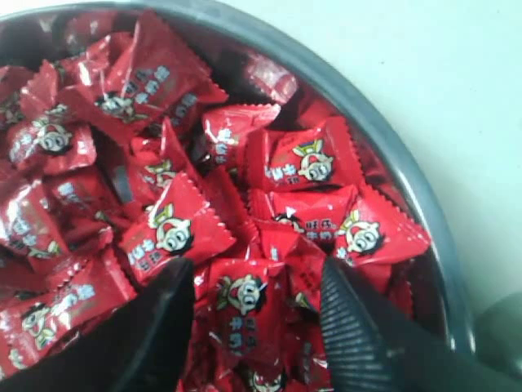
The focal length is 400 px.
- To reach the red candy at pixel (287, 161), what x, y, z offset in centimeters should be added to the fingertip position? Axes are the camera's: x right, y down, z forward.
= (1.0, -3.8, 1.7)
